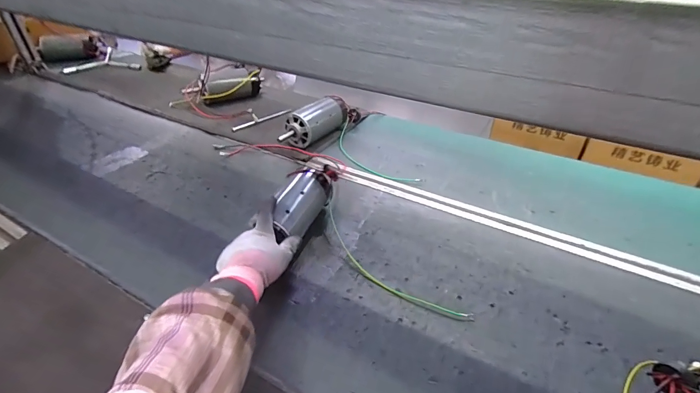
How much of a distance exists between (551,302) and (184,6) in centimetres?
54.2

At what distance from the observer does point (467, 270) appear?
54.8 cm

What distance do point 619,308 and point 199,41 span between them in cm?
59.3

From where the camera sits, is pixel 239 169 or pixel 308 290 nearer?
pixel 308 290

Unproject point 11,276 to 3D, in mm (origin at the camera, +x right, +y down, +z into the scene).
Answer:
(-494, 117, 526)

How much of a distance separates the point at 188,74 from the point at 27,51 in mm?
512

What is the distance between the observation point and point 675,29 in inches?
3.64

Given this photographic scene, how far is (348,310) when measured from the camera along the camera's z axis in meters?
0.49

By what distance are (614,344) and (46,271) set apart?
2.589 ft

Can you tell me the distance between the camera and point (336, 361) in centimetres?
42.9

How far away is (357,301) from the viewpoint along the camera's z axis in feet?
1.65

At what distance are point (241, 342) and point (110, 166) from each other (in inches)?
25.79

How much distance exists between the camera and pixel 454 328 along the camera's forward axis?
18.55 inches

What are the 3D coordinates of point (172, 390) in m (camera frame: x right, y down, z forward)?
(-0.124, 0.136, 0.252)

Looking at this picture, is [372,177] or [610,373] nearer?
[610,373]

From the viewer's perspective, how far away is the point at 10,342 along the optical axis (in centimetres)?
45.3

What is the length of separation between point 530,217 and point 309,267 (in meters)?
0.40

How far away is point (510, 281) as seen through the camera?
0.53m

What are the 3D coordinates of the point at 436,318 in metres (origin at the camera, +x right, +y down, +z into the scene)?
(0.117, 0.163, 0.483)

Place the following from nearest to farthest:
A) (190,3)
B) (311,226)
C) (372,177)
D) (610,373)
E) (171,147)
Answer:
(190,3) < (610,373) < (311,226) < (372,177) < (171,147)

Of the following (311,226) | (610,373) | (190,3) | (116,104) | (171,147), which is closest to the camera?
(190,3)

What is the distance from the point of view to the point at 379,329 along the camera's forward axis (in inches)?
18.28

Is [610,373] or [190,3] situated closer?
[190,3]
